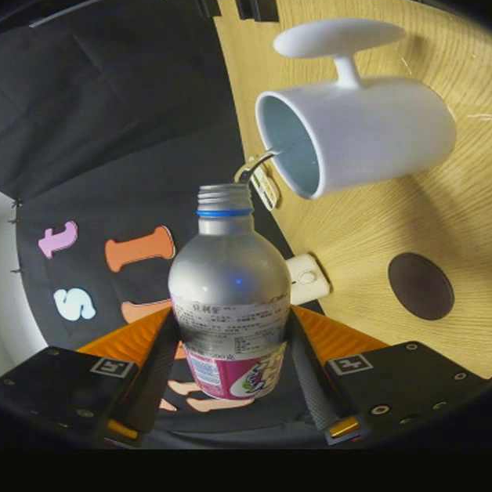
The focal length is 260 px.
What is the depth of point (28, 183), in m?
0.891
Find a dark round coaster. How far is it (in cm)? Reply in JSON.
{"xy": [421, 285], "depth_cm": 17.6}
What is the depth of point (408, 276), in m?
0.194
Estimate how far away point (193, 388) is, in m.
0.737
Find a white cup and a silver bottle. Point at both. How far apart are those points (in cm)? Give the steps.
White cup: at (368, 130), depth ≈ 8.9 cm
Silver bottle: at (229, 277), depth ≈ 10.4 cm
Offset in the image plane ≈ 9.2 cm
Depth offset = 10.4 - 8.9 = 1.5 cm
Total distance = √(offset in the image plane² + depth offset²) = √(9.2² + 1.5²) = 9.3 cm
